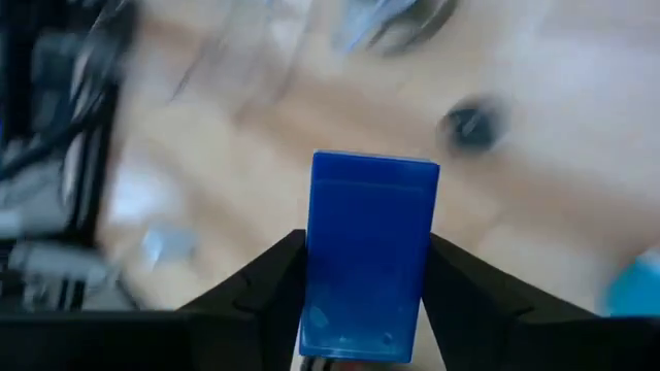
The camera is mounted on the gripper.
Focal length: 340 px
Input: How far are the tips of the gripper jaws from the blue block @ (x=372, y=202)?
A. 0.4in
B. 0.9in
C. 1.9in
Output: B. 0.9in
